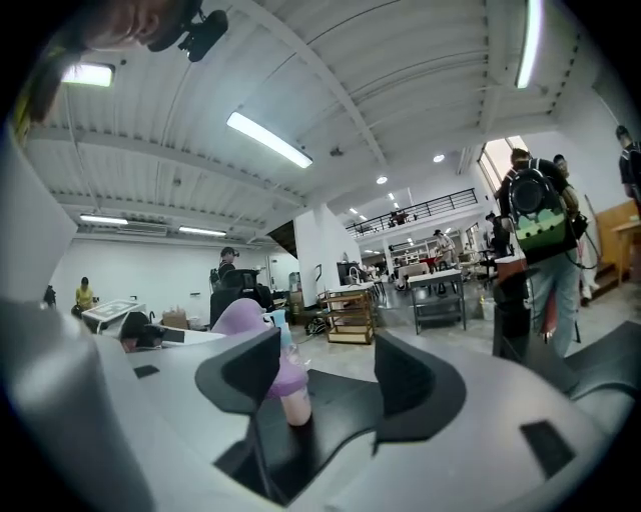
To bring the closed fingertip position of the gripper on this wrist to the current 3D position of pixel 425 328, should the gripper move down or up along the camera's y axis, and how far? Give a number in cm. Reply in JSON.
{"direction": "down", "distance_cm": 98.8}

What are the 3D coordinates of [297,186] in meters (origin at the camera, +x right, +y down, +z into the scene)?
(-0.547, -1.499, 3.002)

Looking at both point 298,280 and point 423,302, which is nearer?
point 423,302

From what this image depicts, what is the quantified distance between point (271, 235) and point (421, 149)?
4541 millimetres

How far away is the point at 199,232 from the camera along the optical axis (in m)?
3.163

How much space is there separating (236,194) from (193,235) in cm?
226.2

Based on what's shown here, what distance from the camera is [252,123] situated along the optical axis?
1.174 metres

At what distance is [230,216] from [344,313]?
3649 mm

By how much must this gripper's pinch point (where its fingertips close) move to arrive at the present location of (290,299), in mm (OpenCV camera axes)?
(-802, 994, 3494)

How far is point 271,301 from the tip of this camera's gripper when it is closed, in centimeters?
133.9

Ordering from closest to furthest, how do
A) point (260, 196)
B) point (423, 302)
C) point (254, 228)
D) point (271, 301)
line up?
point (271, 301) < point (423, 302) < point (260, 196) < point (254, 228)

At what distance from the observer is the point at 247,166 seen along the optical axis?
7.018 feet

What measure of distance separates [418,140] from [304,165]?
200.6cm

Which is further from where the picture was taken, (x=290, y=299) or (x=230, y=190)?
(x=290, y=299)

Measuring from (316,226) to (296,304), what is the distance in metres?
1.916

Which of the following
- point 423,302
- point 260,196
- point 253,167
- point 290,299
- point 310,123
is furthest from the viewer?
point 290,299

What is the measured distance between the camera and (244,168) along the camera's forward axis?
2168 millimetres

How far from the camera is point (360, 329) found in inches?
83.55

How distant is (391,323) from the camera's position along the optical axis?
2280 millimetres

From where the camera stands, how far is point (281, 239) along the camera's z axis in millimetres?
4797

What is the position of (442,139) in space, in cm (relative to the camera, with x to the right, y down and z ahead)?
(206.5, -206.0, 182.3)

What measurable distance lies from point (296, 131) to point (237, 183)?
133.4 centimetres

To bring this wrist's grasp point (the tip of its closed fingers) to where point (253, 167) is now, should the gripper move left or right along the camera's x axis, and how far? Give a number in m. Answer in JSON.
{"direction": "left", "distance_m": 1.172}

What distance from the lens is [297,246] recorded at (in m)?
3.740

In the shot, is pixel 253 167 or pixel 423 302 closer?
pixel 423 302

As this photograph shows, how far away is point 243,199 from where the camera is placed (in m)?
3.021

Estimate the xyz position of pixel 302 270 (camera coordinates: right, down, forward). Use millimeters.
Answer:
(-510, 329, 3661)
